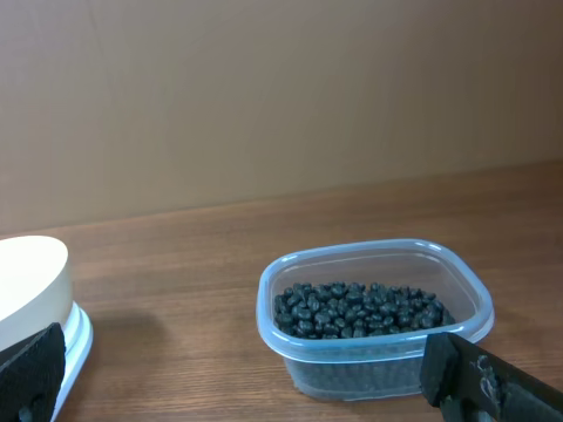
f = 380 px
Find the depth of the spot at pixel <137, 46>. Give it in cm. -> approx. 52.3 centimetres
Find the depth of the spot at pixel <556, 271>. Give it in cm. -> approx. 39.1 centimetres
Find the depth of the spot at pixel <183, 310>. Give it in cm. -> approx. 39.9 centimetres
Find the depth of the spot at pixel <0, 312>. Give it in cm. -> approx. 35.7 centimetres
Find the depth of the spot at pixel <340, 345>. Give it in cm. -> approx. 23.8 centimetres
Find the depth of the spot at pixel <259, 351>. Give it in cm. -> approx. 33.8 centimetres
